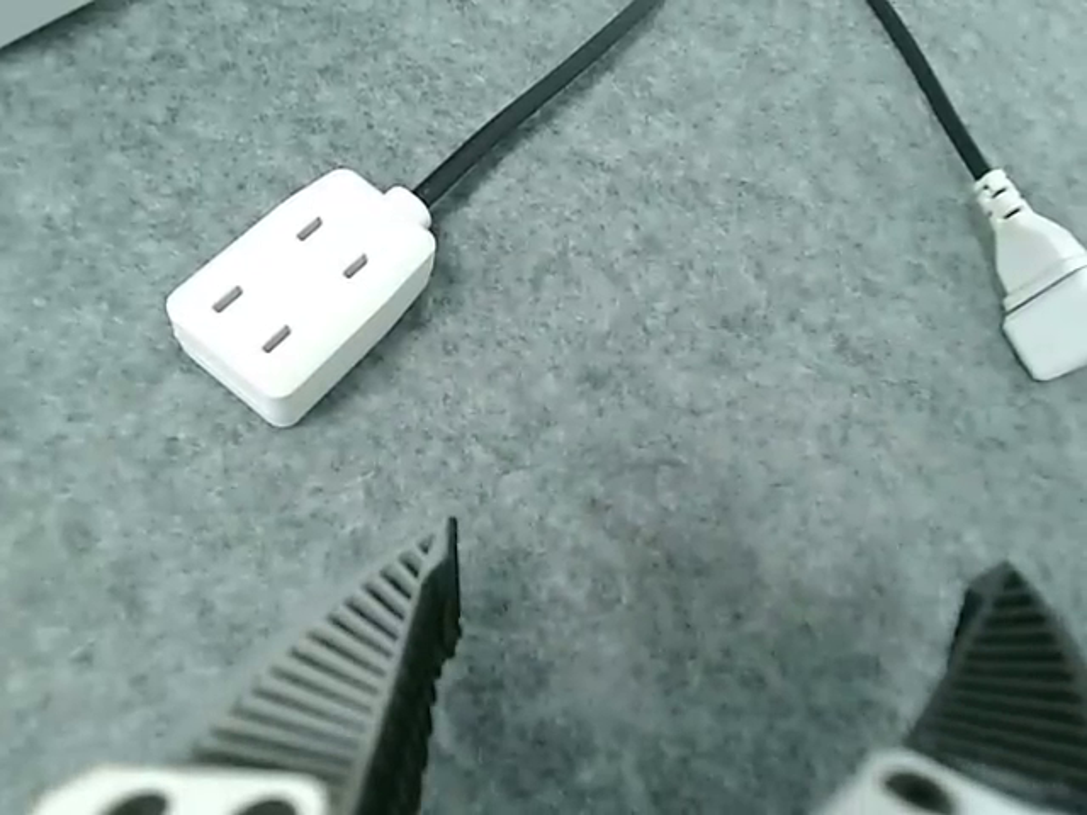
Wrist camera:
> Give me the longest visible dimension of the double socket. Answer in m. Reply in plain English.
Somewhere around 0.047 m.
> I'm wondering whether the double socket is less wide than 0.069 m.
yes
> distance from camera to the double socket, in m? Reply in plain English.
Roughly 0.130 m.
